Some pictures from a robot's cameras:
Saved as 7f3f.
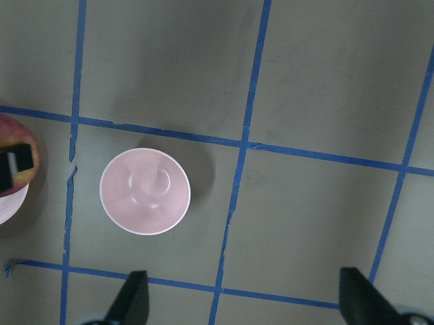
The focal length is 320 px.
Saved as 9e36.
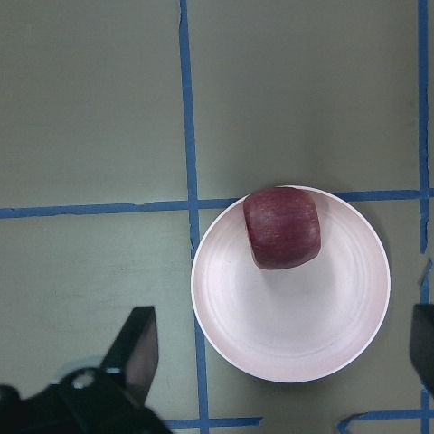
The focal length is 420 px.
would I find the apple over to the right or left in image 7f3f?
left

